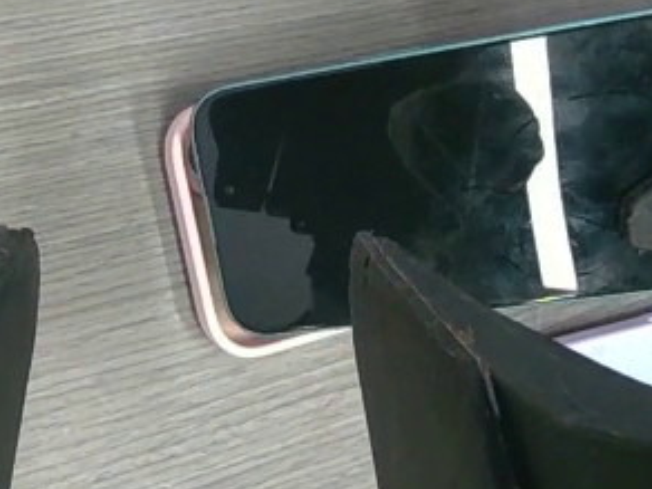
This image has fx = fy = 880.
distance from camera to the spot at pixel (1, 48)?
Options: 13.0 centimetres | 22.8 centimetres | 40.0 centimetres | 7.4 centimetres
22.8 centimetres
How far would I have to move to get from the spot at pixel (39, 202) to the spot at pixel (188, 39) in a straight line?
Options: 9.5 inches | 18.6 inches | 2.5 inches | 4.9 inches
2.5 inches
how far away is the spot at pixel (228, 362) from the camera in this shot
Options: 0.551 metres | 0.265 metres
0.265 metres
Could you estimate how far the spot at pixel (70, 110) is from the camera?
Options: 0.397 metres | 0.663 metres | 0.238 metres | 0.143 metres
0.238 metres
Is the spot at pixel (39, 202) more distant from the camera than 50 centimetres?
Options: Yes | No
No
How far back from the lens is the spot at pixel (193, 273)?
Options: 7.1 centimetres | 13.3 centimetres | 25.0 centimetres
25.0 centimetres
